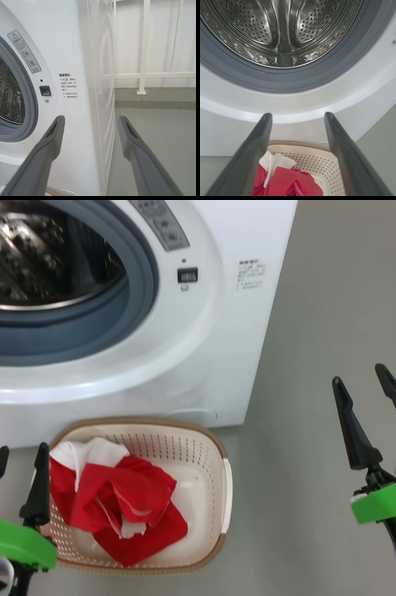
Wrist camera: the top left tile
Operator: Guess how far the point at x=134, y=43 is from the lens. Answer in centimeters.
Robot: 107.8 centimeters
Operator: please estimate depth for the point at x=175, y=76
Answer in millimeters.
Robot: 1069 millimeters
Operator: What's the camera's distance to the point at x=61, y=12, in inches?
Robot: 7.3 inches
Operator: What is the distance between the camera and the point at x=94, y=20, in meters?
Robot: 0.250 meters
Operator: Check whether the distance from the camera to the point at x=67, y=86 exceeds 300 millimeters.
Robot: No
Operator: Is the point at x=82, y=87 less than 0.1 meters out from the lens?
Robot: No
